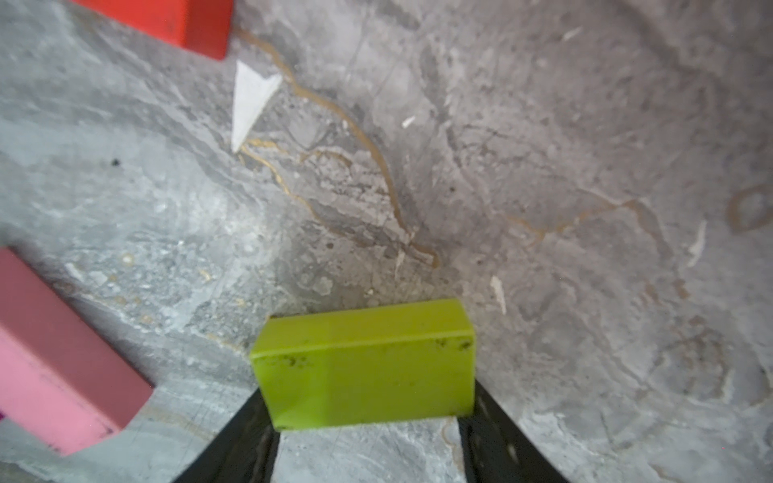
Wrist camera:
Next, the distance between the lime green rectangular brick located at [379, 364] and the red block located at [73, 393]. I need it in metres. 0.090 m
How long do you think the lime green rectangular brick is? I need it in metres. 0.059 m
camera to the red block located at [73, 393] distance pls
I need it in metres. 0.079 m
